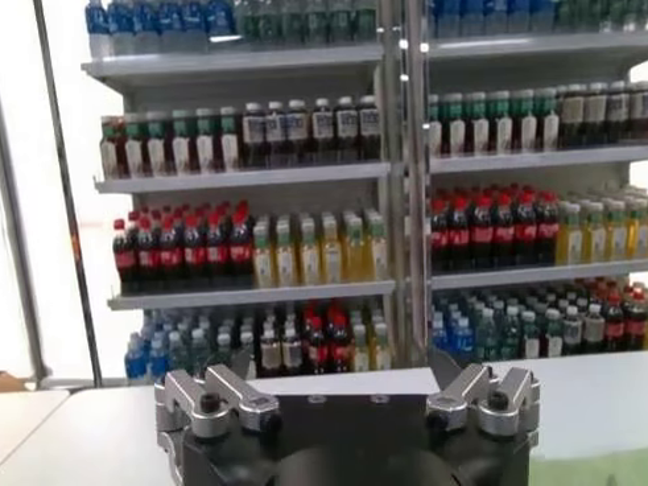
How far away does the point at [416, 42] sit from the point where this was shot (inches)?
44.9
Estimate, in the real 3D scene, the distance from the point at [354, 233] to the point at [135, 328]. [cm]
114.6
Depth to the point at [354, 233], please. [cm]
133.3
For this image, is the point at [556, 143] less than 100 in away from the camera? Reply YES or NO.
YES
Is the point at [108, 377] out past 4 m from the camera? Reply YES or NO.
NO
